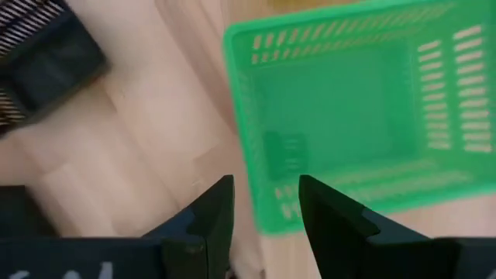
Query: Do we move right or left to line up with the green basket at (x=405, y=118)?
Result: right
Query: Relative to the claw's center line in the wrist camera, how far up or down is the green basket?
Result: up by 3 mm
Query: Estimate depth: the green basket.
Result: around 199 mm
